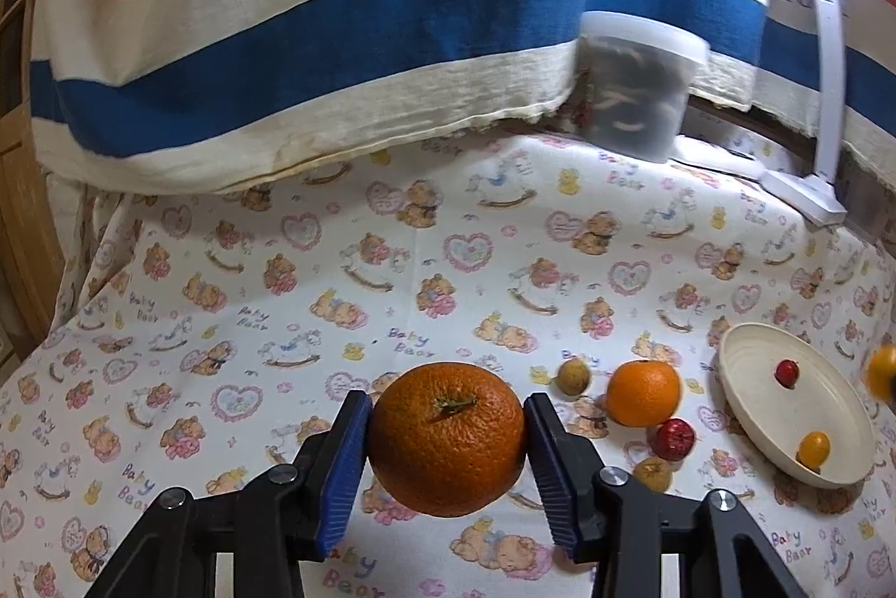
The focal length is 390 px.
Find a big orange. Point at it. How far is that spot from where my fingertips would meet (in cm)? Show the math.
Where the fingertips would meet: at (442, 401), depth: about 13.1 cm
Big orange: at (447, 432), depth: about 9.7 cm
Forward = object depth - fingertip depth = 9.7 - 13.1 = -3.4 cm
Right of the fingertips: about 0.1 cm
Down from the fingertips: about 0.0 cm
Straight-line distance = sqrt(forward^2 + right^2 + down^2) = sqrt((-3.4)^2 + 0.1^2 + 0.0^2) = 3.4 cm
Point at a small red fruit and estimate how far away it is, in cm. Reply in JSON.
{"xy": [672, 441], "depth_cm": 19.0}
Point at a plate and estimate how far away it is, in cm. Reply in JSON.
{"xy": [746, 353], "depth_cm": 27.6}
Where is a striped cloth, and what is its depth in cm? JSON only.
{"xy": [226, 33], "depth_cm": 16.7}
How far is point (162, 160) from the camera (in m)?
0.19
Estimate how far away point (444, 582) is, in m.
0.14
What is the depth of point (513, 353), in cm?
27.8
